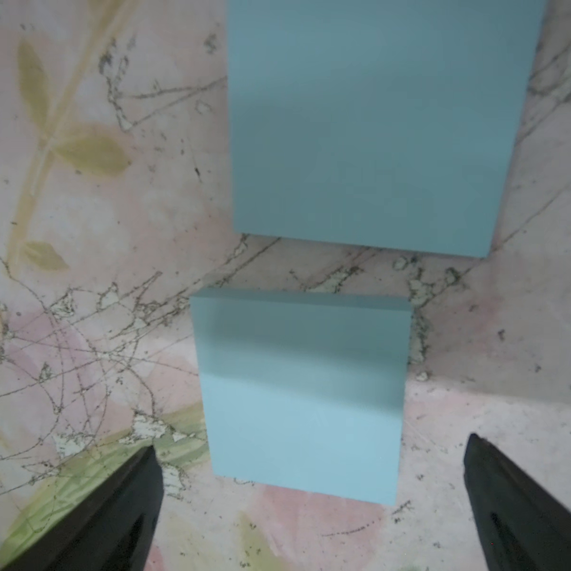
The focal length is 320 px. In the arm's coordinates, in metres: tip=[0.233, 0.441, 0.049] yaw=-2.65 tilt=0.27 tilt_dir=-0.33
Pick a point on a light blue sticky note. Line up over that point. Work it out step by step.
Light blue sticky note: at (301, 358)
Going straight down, the gripper lands at: (324, 410)
Gap right in the image ≈ -0.008 m
Gap up in the image ≈ 0.019 m
Image right, in the arm's axes = (cos(yaw), sin(yaw)) = (cos(-2.65), sin(-2.65)) = (-0.882, -0.472)
Image up, in the arm's axes = (-sin(yaw), cos(yaw)) = (0.472, -0.882)
Move = gap right × image right + gap up × image up = -0.008 × (-0.882, -0.472) + 0.019 × (0.472, -0.882) = (0.016, -0.013) m
Goal = tip + move = (0.233, 0.441) + (0.016, -0.013) = (0.249, 0.428) m
Length of the move = √(0.016² + (-0.013)²) = 0.021 m
Lined up already (within 0.02 m)? 0.021 ≥ 0.02, so no
